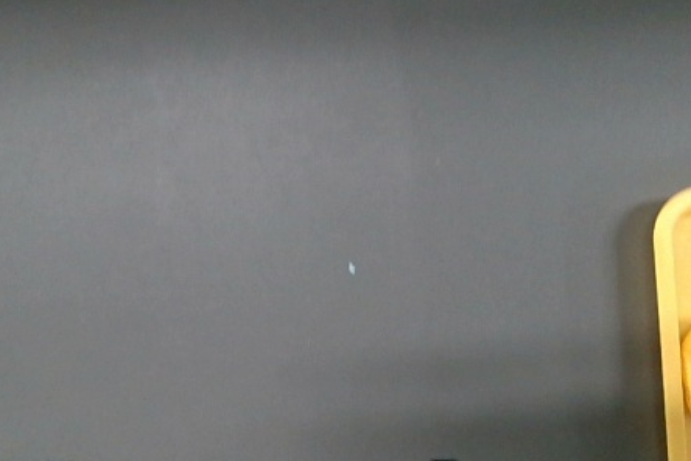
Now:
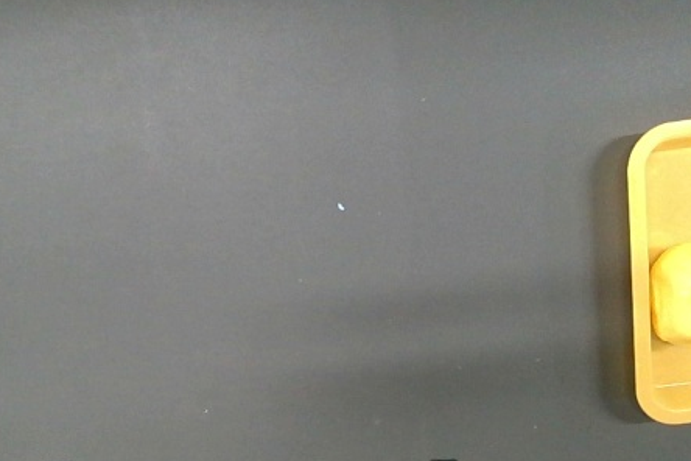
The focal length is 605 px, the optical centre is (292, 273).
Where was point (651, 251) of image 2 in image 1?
[681, 323]
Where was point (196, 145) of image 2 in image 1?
[207, 203]
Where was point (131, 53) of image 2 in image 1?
[146, 112]
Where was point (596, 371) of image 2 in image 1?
[624, 449]
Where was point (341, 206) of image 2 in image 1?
[352, 267]
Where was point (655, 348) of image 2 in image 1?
[689, 426]
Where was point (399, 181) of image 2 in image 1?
[412, 243]
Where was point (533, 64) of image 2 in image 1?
[551, 127]
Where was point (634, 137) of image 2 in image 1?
[660, 202]
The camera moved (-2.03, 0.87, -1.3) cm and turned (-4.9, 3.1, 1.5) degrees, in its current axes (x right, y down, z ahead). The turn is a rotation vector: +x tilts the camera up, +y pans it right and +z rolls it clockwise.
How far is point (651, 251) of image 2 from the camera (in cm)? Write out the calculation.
Match in image 1: (681, 323)
Lens distortion: small
Without the rotation = (681, 323) rotated by (4.9, -3.1, -1.5) degrees = (636, 261)
Shift in x = 636 - 651 = -15 px
Pixels from centre = 636 - 292 = 344 px
Depth = (focal length * move right - pixels from centre * move ahead) / shift = (605 * (-2.03) - 344 * (-1.3)) / (-15) = (-1228.15 - (-447.2)) / (-15) = -780.95 / (-15) = 52.1 cm
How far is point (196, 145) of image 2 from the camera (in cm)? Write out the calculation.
Match in image 1: (207, 203)
Lens distortion: small
Without the rotation = (207, 203) rotated by (4.9, -3.1, -1.5) degrees = (169, 152)
Shift in x = 169 - 196 = -27 px
Pixels from centre = 169 - 292 = -123 px
Depth = (focal length * move right - pixels from centre * move ahead) / shift = (605 * (-2.03) - (-123) * (-1.3)) / (-27) = (-1228.15 - 159.9) / (-27) = -1388.05 / (-27) = 51.4 cm
